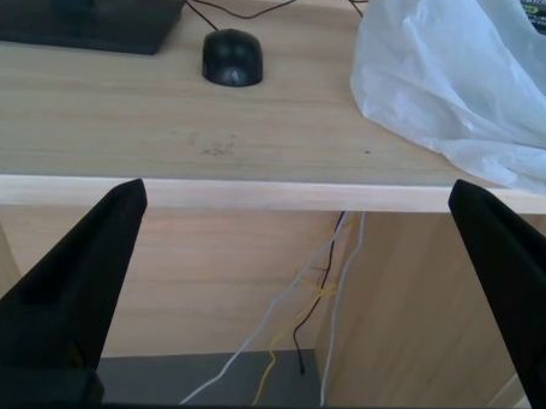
**I'd like to know which is nearer the camera: the spot at pixel x=250, y=388 or the spot at pixel x=491, y=83.
(A) the spot at pixel x=491, y=83
(B) the spot at pixel x=250, y=388**
(A)

**For this image, determine the depth of the spot at pixel x=526, y=162.
(A) 21.7 centimeters
(B) 45.3 centimeters
(C) 10.4 centimeters
(D) 94.6 centimeters**
(A)

**How far is the spot at pixel x=114, y=391 from me, looking through this camera?
(A) 67.8 centimeters
(B) 139.9 centimeters
(C) 97.4 centimeters**
(C)

**What's the length of the vector from the spot at pixel x=491, y=83 to the spot at pixel x=250, y=388?
(A) 201.5 centimeters
(B) 98.4 centimeters**
(B)

**Quick check: how far is the spot at pixel x=114, y=391 from the spot at pixel x=27, y=104?
(A) 155.0 centimeters
(B) 93.3 centimeters
(C) 257.6 centimeters**
(B)

